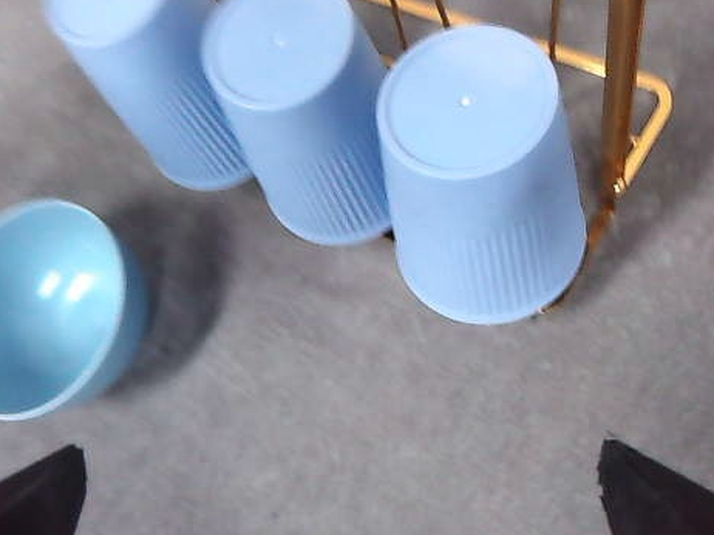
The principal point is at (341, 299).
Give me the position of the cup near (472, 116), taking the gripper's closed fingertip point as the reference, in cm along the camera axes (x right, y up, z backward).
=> (3.9, 8.6, -9.0)
